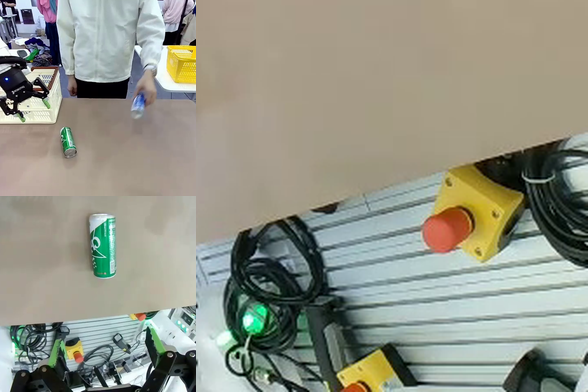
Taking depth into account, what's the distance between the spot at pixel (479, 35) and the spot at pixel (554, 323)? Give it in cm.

34.6 cm

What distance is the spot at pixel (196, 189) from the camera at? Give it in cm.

76.9 cm

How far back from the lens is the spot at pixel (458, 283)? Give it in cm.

72.6 cm

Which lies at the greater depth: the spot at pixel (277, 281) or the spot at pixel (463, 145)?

the spot at pixel (277, 281)

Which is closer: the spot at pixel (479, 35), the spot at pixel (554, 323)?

the spot at pixel (479, 35)

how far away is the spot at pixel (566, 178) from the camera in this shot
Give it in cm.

56.5 cm

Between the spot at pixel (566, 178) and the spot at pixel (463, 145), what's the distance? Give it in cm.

13.0 cm

